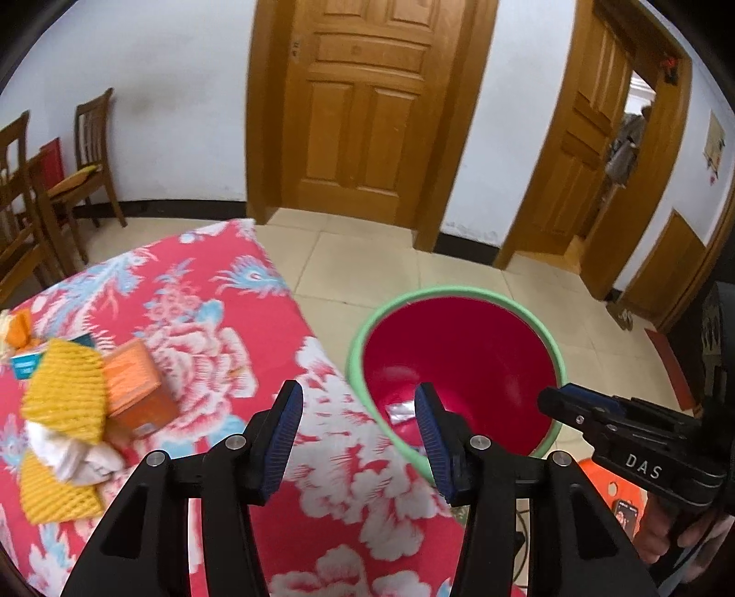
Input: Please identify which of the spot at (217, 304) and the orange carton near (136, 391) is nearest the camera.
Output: The orange carton near (136, 391) is the nearer one.
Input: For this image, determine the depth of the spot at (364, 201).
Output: The spot at (364, 201) sits about 146.6 centimeters away.
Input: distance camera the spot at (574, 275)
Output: About 162.4 centimeters.
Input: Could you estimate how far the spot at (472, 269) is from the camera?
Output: 137.5 centimeters or so.
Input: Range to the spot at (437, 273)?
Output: Approximately 130.2 centimeters.
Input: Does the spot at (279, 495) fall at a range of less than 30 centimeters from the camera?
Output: yes
